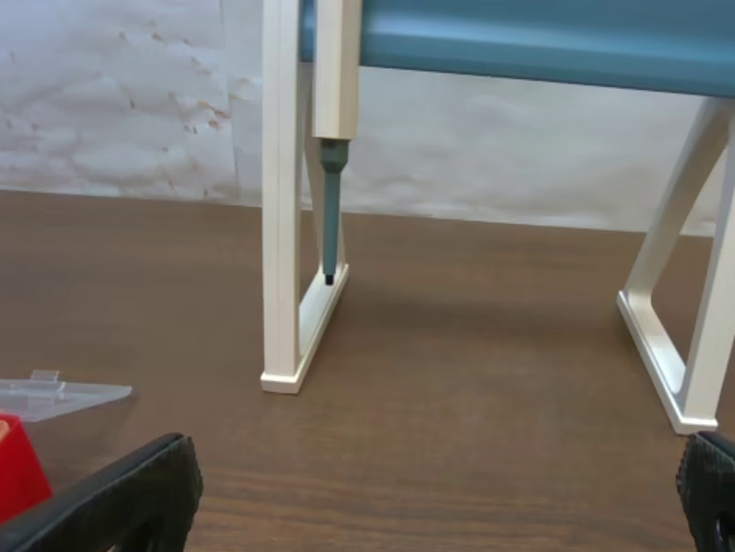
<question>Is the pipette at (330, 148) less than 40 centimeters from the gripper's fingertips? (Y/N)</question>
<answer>Y</answer>
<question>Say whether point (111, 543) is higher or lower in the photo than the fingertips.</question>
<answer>lower</answer>
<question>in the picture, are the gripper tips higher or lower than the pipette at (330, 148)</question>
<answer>lower</answer>
